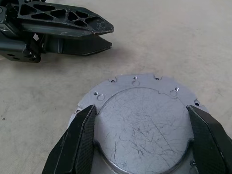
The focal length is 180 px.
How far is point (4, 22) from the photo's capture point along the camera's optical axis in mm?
116

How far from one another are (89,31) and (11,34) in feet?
0.188

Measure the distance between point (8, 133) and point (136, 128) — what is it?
107 mm

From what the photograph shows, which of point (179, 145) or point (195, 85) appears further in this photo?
point (195, 85)

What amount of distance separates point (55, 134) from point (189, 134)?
9.9 centimetres

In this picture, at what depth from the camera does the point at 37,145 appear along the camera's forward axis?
0.134 meters

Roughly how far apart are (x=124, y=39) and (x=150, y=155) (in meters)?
0.144

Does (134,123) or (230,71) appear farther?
(230,71)

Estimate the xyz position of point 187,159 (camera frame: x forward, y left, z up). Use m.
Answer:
(0.087, -0.036, -0.037)

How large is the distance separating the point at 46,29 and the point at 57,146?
91mm

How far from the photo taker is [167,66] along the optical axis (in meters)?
0.176

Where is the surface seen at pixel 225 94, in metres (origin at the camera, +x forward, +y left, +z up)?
(0.147, -0.095, -0.006)

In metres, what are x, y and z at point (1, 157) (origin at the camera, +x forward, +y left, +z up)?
(0.130, 0.084, -0.052)

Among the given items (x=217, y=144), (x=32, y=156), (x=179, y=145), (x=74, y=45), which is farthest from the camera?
(x=74, y=45)

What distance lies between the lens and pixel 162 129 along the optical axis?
3.78 inches

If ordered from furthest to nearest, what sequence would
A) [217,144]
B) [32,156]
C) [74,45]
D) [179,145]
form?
[74,45]
[32,156]
[179,145]
[217,144]

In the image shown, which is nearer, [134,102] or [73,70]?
[134,102]

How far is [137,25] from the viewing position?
0.216 metres

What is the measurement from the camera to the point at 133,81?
119mm

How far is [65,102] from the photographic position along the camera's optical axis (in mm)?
156

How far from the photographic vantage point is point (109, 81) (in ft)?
0.401

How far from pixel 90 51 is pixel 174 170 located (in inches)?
5.08

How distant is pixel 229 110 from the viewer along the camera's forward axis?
13.6cm
